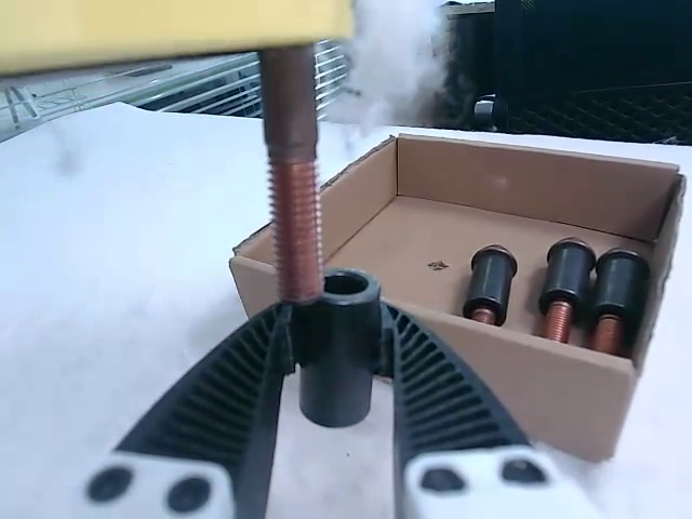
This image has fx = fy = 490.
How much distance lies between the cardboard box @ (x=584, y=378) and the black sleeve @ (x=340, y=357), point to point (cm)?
approximately 7.5 centimeters
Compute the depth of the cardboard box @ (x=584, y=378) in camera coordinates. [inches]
approximately 5.5 inches
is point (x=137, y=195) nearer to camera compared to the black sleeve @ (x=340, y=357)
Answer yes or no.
no
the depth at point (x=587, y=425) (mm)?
approximately 148 millimeters
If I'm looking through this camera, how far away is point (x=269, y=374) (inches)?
approximately 3.9 inches
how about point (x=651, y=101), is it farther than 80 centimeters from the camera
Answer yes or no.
no
